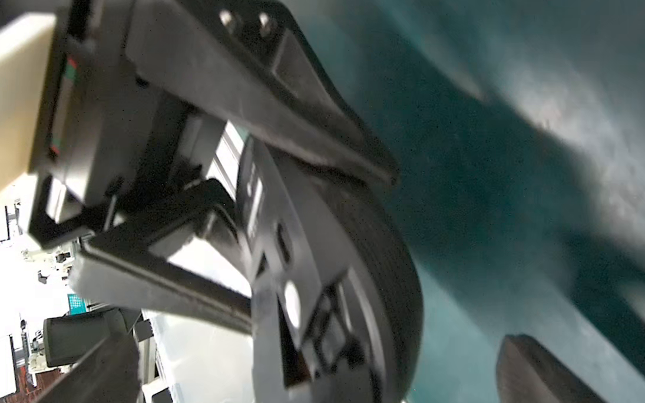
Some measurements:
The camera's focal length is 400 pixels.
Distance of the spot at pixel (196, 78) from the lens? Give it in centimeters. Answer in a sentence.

It's roughly 9.9 centimeters from the lens.

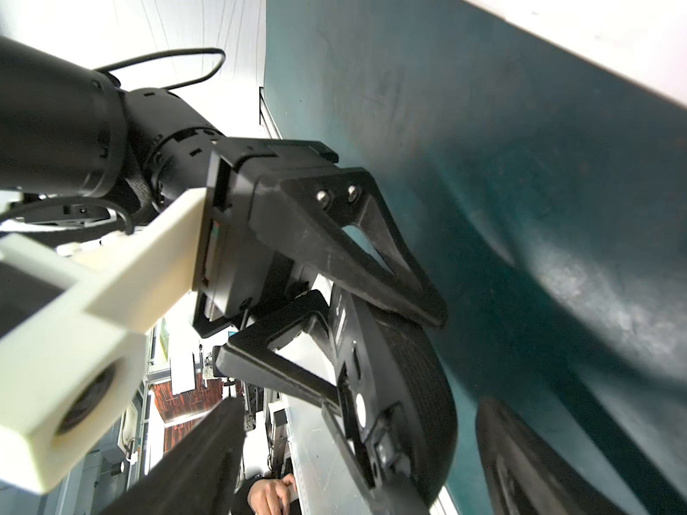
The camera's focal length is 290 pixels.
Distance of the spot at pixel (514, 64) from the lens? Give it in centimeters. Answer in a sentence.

It's roughly 10.3 centimeters from the lens.

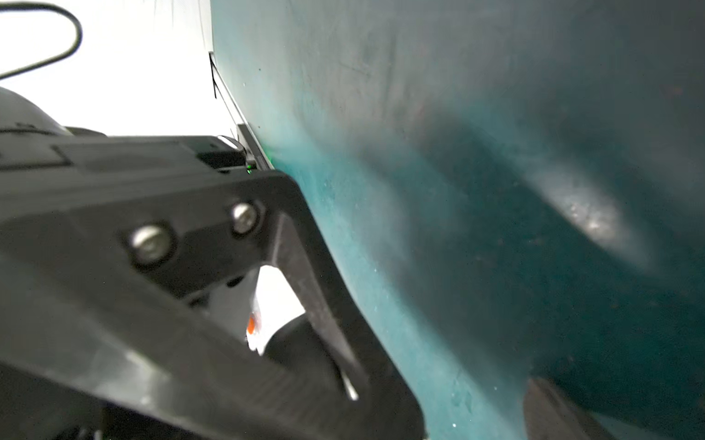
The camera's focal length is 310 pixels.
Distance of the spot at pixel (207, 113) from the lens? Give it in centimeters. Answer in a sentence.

It's roughly 57.2 centimeters from the lens.

